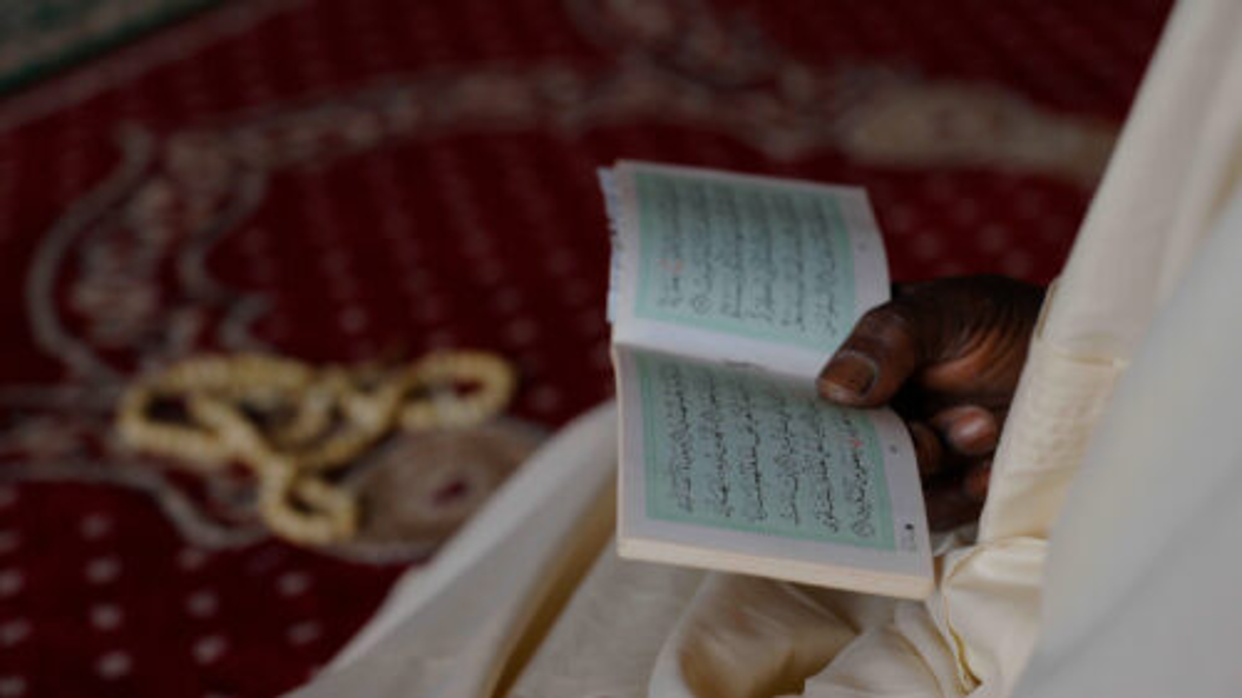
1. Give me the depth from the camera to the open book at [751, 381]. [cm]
83.0 cm
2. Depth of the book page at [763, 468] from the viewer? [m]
0.788 m
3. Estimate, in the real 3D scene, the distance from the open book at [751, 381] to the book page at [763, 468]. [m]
0.052 m
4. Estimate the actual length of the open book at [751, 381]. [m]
0.164 m
